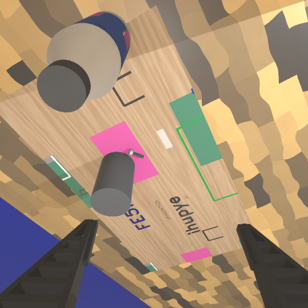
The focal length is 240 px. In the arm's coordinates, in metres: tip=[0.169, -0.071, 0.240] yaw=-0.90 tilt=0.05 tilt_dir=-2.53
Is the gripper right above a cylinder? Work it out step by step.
Cylinder: pixel (113, 184)
Where the gripper would land: (159, 72)
Gap right in the image ≈ -0.058 m
Gap up in the image ≈ -0.129 m
Image right, in the arm's axes = (cos(yaw), sin(yaw)) = (cos(-0.90), sin(-0.90)) = (0.622, -0.783)
Image up, in the arm's axes = (-sin(yaw), cos(yaw)) = (0.783, 0.622)
Move = gap right × image right + gap up × image up = -0.058 × (0.622, -0.783) + (-0.129) × (0.783, 0.622) = (-0.137, -0.035) m
Target = tip + move = (0.169, -0.071) + (-0.137, -0.035) = (0.032, -0.106) m
Distance to move = √((-0.137)² + (-0.035)²) = 0.141 m
Lined up (within 0.02 m)? 0.141 ≥ 0.02, so no
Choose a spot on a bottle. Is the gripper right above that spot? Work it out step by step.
Bottle: pixel (87, 56)
Where the gripper would land: (159, 72)
Gap right in the image ≈ -0.054 m
Gap up in the image ≈ 0.053 m
Image right, in the arm's axes = (cos(yaw), sin(yaw)) = (cos(-0.90), sin(-0.90)) = (0.622, -0.783)
Image up, in the arm's axes = (-sin(yaw), cos(yaw)) = (0.783, 0.622)
Move = gap right × image right + gap up × image up = -0.054 × (0.622, -0.783) + 0.053 × (0.783, 0.622) = (0.008, 0.075) m
Target = tip + move = (0.169, -0.071) + (0.008, 0.075) = (0.177, 0.004) m
Distance to move = √(0.008² + 0.075²) = 0.075 m
Lined up (within 0.02 m)? 0.075 ≥ 0.02, so no
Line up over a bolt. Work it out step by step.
Bolt: pixel (134, 153)
Where the gripper would land: (159, 72)
Gap right in the image ≈ -0.034 m
Gap up in the image ≈ -0.126 m
Image right, in the arm's axes = (cos(yaw), sin(yaw)) = (cos(-0.90), sin(-0.90)) = (0.622, -0.783)
Image up, in the arm's axes = (-sin(yaw), cos(yaw)) = (0.783, 0.622)
Move = gap right × image right + gap up × image up = -0.034 × (0.622, -0.783) + (-0.126) × (0.783, 0.622) = (-0.120, -0.052) m
Target = tip + move = (0.169, -0.071) + (-0.120, -0.052) = (0.049, -0.123) m
Distance to move = √((-0.120)² + (-0.052)²) = 0.131 m
Lined up to begin with (within 0.02 m)? 0.131 ≥ 0.02, so no
